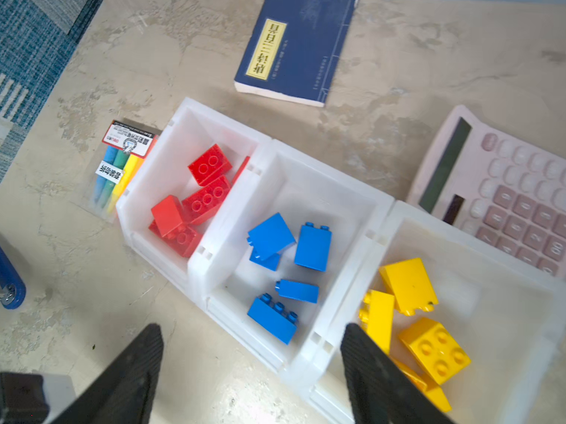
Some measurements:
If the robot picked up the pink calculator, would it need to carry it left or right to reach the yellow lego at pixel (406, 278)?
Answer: Left.
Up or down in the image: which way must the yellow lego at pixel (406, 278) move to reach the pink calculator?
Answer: Up.
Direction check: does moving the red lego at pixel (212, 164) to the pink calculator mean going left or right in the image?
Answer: Right.
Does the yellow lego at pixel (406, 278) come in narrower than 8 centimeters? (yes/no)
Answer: Yes.
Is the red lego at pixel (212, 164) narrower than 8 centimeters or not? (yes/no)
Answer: Yes.
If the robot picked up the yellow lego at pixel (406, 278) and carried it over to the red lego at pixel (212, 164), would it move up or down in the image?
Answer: Up.
